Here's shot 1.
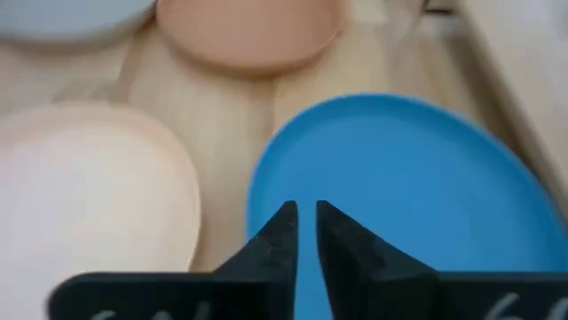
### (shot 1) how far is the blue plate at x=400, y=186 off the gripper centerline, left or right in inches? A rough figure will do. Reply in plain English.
The left-right offset of the blue plate at x=400, y=186 with respect to the end effector is 3 in to the right.

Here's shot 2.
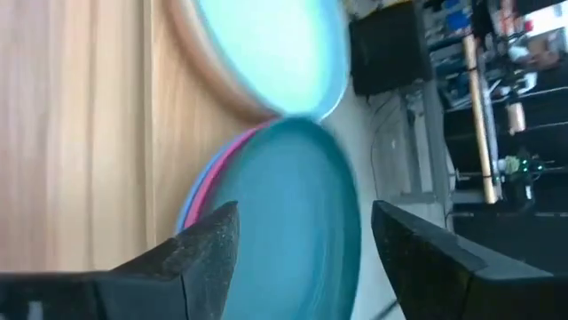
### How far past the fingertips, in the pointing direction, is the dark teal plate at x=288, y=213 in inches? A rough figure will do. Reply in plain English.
Only counting the approach direction, the dark teal plate at x=288, y=213 is forward of the fingertip plane by 4 in.

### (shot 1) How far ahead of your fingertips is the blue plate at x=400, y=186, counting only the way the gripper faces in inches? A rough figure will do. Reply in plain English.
Counting only the direction the gripper points, the blue plate at x=400, y=186 is ahead of the jaw tips by 4 in.

